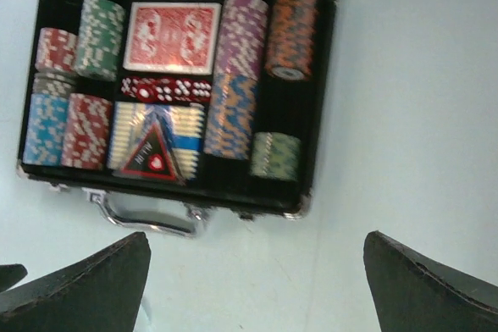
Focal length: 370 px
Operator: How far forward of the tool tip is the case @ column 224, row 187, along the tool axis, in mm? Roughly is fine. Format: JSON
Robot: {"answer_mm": 128}
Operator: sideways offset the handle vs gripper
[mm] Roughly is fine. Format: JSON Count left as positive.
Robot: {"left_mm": 109}
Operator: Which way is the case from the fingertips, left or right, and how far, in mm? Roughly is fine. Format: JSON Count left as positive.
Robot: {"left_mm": 27}
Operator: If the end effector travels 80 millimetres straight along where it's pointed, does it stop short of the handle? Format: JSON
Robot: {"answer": true}
